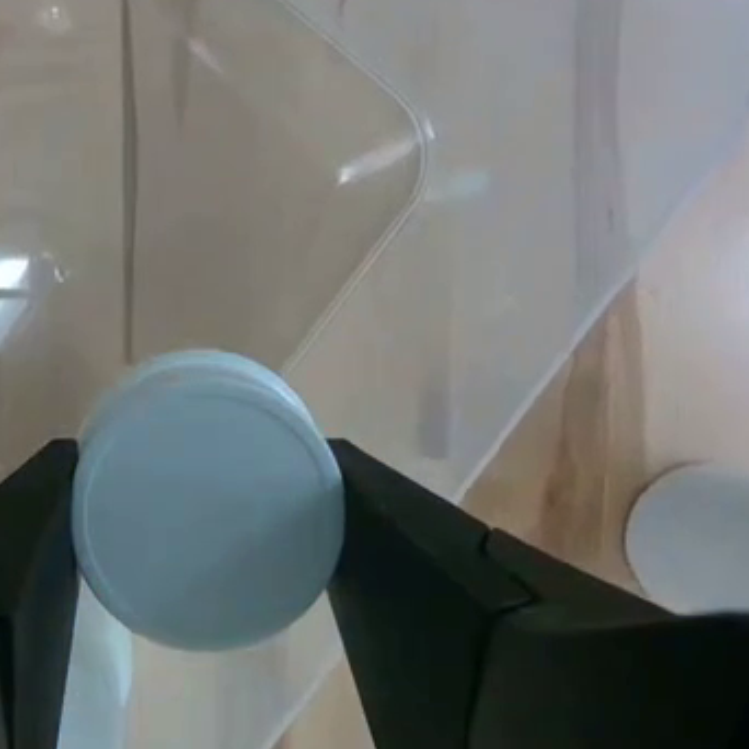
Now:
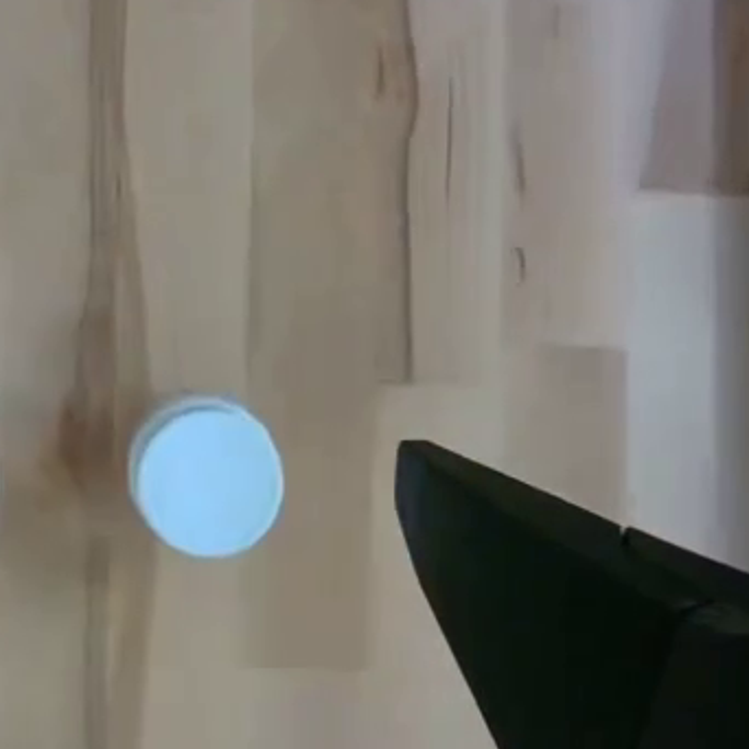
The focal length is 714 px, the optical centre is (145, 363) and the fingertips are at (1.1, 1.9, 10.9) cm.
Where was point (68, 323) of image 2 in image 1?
[553, 393]
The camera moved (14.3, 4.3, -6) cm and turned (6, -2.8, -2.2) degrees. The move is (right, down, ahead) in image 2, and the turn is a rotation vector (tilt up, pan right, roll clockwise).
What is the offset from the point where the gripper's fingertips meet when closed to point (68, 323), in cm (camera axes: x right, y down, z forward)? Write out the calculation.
Same point in image 1: (553, 393)
Lens distortion: small
Without the rotation = (553, 393) rotated by (-6, 2.8, 2.2) degrees = (603, 488)
Parallax in x = 603 - 68 = 535 px
Pixels from centre = 603 - 145 = 458 px
Depth = (focal length * move right - pixels from centre * move ahead) / parallax = (714 * 14.3 - 458 * (-6)) / 535 = (10210.2 - (-2748)) / 535 = 12958.2 / 535 = 24.2 cm
Right of the camera = (x - centre x) * depth / focal length = (68 - 145) * 24.2 / 714 = -2.6 cm
Down from the camera = (y - centre y) * depth / focal length = (323 - 363) * 24.2 / 714 = -1.4 cm
Offset = (right, down, depth) - fingertips = (-2.6, -1.4, 24.2) - (1.1, 1.9, 10.9) = (-3.7, -3.3, 13.3) cm
Between the fingers? no
